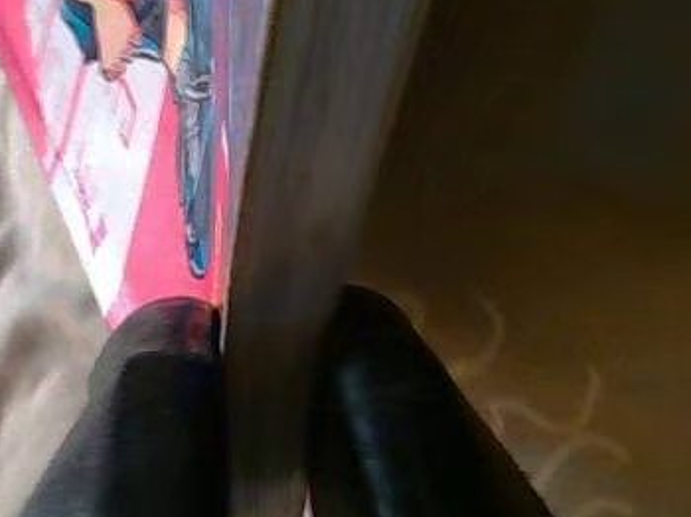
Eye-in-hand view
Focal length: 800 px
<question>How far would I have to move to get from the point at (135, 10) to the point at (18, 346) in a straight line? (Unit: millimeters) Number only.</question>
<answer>99</answer>
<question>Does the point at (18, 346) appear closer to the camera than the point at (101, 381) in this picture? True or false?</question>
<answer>False</answer>
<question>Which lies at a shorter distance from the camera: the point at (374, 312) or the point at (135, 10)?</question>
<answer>point at (374, 312)</answer>
